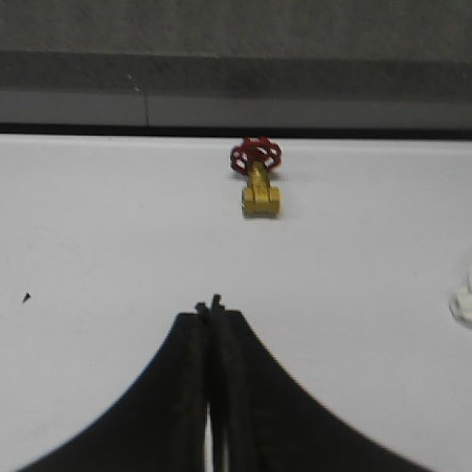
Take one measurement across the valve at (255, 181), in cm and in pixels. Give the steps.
Physical span ≈ 7.6 cm
Opposite edges: (255, 138), (255, 214)
Apparent span = 214 − 138 = 76 px
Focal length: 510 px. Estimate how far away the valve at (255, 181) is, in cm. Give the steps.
Distance from the camera = focal length × physical span / apparent span = 510 × 7.6 / 76 = 51.0 cm
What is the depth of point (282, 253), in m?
0.455
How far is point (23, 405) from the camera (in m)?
0.342
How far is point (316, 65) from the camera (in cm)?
51.8
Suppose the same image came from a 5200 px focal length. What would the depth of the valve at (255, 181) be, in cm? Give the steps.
Distance from the camera = focal length × physical span / apparent span = 5200 × 7.6 / 76 = 520.0 cm
